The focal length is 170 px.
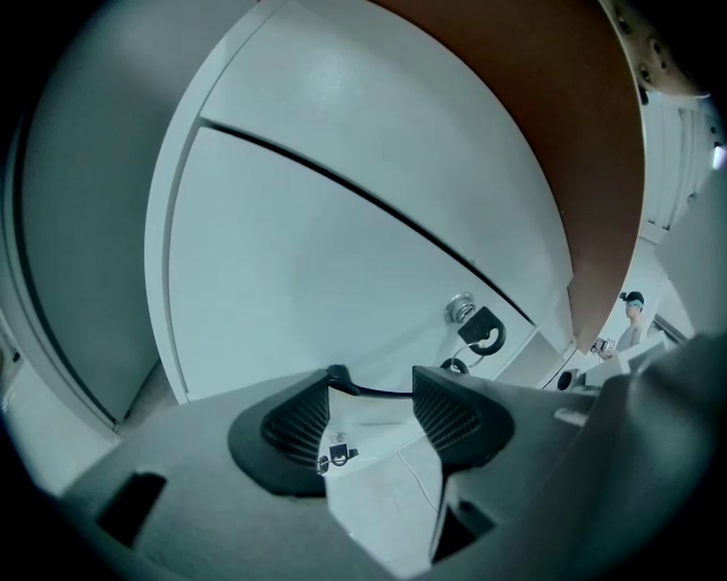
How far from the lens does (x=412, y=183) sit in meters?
0.068

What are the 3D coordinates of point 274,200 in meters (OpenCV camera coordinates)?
(-0.041, -0.039, 0.065)

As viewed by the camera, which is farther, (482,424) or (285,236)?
(285,236)

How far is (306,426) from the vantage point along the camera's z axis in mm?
64

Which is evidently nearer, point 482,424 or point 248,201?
point 482,424

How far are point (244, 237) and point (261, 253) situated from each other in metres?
0.011

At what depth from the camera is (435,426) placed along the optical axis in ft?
0.220

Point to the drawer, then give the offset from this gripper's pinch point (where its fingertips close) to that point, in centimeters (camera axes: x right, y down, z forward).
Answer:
[319,260], offset (-3.2, -6.8, -2.7)

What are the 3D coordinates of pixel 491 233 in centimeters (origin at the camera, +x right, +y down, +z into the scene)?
(7.2, -3.3, 8.5)

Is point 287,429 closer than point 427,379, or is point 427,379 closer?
point 287,429

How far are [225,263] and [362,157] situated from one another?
0.264ft

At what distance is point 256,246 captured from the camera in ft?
0.239

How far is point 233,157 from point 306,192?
0.036 metres

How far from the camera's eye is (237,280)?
0.249 feet

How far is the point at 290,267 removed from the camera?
0.267 feet

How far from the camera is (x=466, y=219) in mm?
79

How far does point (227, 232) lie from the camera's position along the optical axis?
6.5 cm

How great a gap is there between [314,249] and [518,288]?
0.483ft
